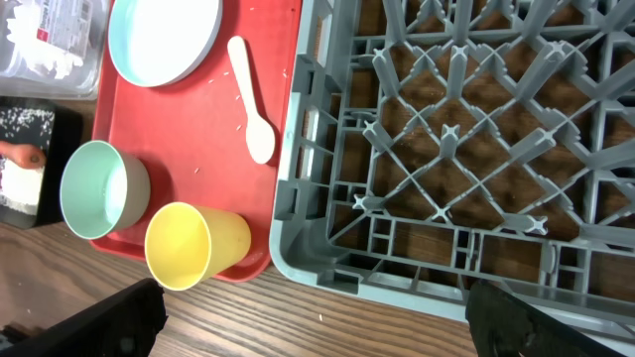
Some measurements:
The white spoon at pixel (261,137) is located eleven inches from the end effector's fingertips.
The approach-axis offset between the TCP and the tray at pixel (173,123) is thirteen inches.
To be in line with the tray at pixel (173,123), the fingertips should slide seven inches to the left.
